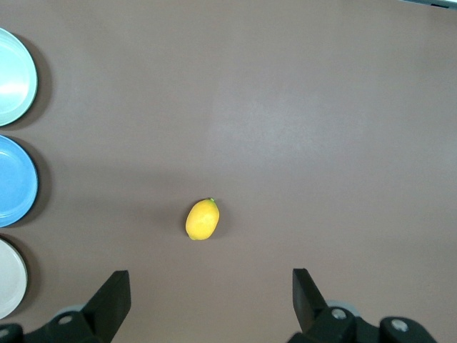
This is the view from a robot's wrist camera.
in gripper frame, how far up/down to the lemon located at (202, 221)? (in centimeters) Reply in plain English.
In the end effector's frame, the vertical correction needed to align with the lemon located at (202, 221) is 7.5 centimeters down.
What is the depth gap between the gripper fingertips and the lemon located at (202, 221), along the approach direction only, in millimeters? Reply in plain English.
In the pointing direction, the distance still to close between the jaws and the lemon located at (202, 221) is 360 millimeters.
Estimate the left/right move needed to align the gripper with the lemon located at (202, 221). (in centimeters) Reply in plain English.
With respect to the gripper tips, the lateral displacement of the lemon located at (202, 221) is 3.9 centimeters to the left.
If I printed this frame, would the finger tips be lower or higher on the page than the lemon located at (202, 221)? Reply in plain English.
In the frame, the finger tips appear lower than the lemon located at (202, 221).
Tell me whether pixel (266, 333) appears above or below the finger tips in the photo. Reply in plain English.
Pixel (266, 333) appears below the finger tips in the photo.
